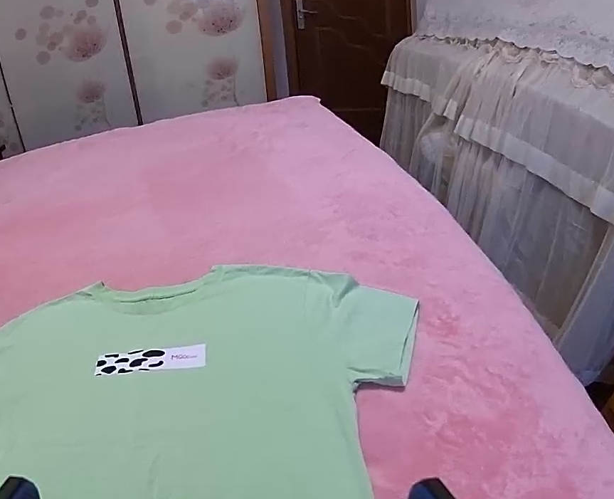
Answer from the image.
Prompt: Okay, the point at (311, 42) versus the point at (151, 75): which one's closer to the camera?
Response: point at (151, 75)

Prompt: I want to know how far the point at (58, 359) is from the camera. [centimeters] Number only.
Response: 48.3

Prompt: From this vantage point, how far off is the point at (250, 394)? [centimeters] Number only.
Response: 44.3

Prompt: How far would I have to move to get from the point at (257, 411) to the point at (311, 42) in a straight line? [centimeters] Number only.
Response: 281.5

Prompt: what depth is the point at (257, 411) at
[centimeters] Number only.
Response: 42.4

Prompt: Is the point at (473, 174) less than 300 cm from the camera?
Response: Yes.

